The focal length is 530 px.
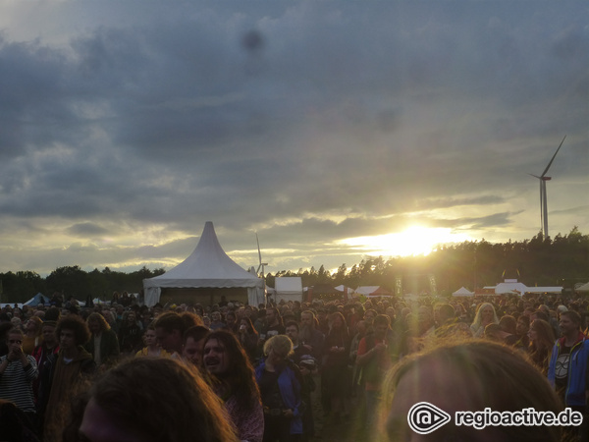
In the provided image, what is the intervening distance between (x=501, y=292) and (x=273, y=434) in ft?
149

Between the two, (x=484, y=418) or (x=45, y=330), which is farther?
(x=45, y=330)

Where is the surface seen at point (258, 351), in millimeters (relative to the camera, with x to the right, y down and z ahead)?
(-703, 2553, 10328)

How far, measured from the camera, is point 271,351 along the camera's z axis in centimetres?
570

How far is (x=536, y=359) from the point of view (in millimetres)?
6387

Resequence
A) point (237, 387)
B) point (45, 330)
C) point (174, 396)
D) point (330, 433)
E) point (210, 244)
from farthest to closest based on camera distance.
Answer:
1. point (210, 244)
2. point (330, 433)
3. point (45, 330)
4. point (237, 387)
5. point (174, 396)

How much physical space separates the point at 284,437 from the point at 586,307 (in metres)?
18.4

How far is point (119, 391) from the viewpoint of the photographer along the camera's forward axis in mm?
1451

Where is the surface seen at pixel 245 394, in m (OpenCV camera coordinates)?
(-0.33, 1.18, 3.57)

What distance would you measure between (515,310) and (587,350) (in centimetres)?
1133

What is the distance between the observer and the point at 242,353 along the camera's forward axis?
371 centimetres

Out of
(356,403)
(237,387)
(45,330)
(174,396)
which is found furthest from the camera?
(356,403)

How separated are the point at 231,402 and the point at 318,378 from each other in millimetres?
14030

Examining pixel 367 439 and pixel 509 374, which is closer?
pixel 509 374

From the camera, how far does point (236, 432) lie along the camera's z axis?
9.01 ft

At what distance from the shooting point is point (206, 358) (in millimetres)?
3576

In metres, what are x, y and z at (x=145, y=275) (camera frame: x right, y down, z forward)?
(-22.07, 8.08, 78.06)

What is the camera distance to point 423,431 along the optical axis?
104cm

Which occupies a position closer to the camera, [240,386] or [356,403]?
[240,386]

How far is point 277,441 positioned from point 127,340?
7.56m

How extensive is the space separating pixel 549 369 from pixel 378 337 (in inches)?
128

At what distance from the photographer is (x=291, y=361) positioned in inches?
232

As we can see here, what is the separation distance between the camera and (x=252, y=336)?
1043 cm
